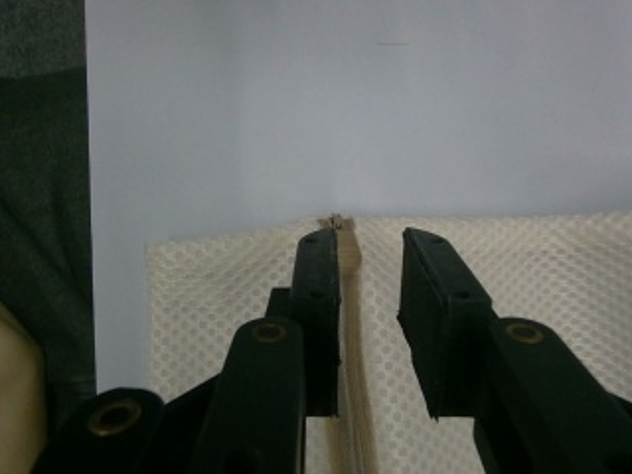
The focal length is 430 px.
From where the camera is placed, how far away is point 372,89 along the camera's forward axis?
6.63 inches

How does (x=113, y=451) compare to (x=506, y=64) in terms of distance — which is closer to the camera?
(x=113, y=451)

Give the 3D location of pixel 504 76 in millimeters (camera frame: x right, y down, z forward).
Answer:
(78, -67, 174)

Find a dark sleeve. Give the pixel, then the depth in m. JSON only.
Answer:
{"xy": [2, 198], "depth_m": 0.224}

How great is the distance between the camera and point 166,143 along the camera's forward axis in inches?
6.29

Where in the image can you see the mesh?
(607,287)

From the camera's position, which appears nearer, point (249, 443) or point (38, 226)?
point (249, 443)

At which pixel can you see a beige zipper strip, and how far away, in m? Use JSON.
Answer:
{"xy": [350, 259], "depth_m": 0.149}

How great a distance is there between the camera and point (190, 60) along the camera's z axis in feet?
0.540

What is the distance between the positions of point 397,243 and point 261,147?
0.062m

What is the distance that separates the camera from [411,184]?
0.538 ft

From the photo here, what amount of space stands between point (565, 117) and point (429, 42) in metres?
0.064

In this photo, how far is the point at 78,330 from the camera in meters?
0.234

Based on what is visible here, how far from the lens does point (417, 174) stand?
0.165 m

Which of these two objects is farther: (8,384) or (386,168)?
(8,384)

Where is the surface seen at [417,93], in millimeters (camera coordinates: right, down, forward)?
(41, -57, 170)

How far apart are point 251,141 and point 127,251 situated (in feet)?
0.196

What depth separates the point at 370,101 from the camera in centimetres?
16.7

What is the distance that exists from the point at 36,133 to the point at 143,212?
4.88 inches

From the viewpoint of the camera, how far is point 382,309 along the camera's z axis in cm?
14.5
